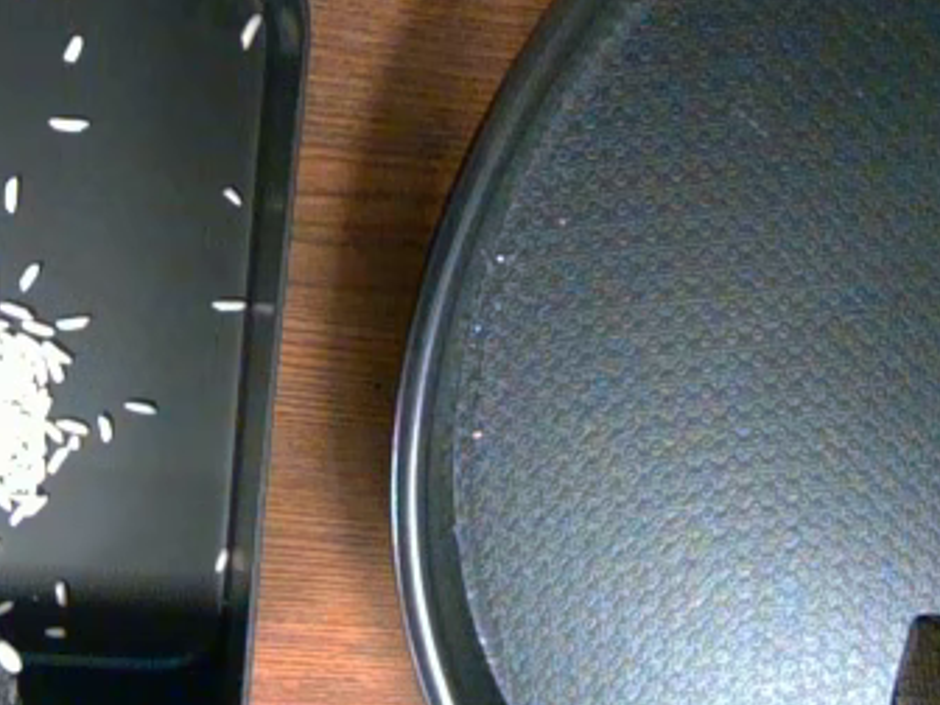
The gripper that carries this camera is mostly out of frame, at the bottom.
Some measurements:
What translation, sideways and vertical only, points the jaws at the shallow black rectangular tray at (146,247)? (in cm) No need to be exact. 7 centimeters to the left and 1 centimeter up
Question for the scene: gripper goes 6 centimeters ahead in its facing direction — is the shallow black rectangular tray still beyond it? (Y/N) Y
